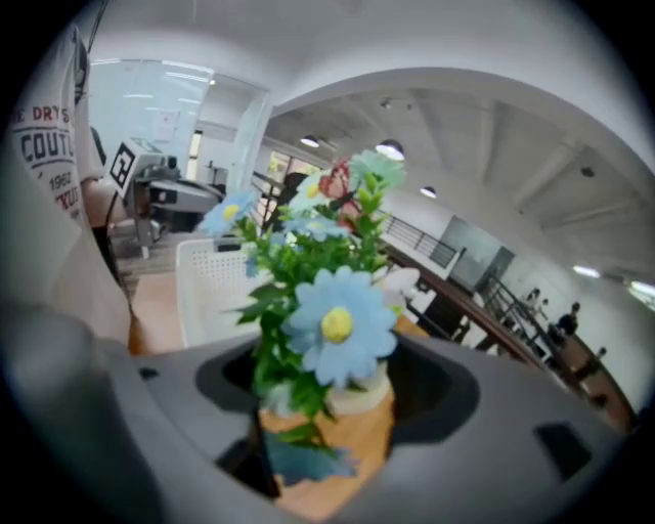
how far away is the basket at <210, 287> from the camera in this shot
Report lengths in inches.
Close to 14.8 inches.
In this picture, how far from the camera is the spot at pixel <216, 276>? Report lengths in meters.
It's roughly 0.379 meters from the lens.
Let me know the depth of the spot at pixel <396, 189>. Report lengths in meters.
That's 6.472 meters.
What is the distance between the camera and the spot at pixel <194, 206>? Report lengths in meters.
It's 0.158 meters away.
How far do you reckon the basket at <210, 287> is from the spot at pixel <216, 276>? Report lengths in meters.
0.038 meters or so.
